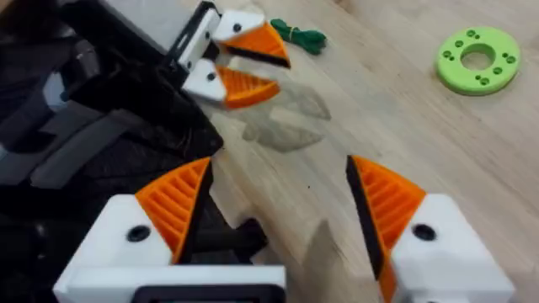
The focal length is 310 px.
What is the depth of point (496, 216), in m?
0.354
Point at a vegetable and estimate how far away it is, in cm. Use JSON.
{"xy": [300, 35], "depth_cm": 48.7}
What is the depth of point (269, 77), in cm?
51.5
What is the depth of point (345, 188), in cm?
42.4
